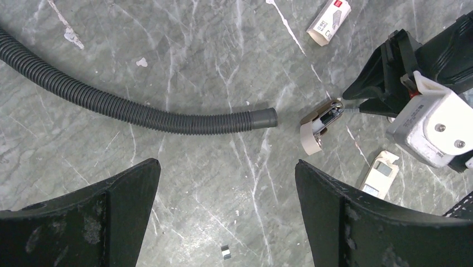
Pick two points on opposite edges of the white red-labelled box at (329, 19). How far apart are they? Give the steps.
Actual size ≈ 3.2 cm
Edge pixels: (319, 12), (339, 27)
Size in pixels = √((339 − 319)² + (27 − 12)²) = 25 px
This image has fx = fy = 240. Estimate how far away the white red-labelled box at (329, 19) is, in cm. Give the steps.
Distance = focal length × actual size / size in pixels = 240 × 3.2 / 25 = 30.7 cm
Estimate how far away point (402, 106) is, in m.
0.213
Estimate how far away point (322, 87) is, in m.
0.327
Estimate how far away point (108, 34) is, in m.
0.275
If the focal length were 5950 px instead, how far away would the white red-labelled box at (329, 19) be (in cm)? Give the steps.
Distance = focal length × actual size / size in pixels = 5950 × 3.2 / 25 = 761.6 cm
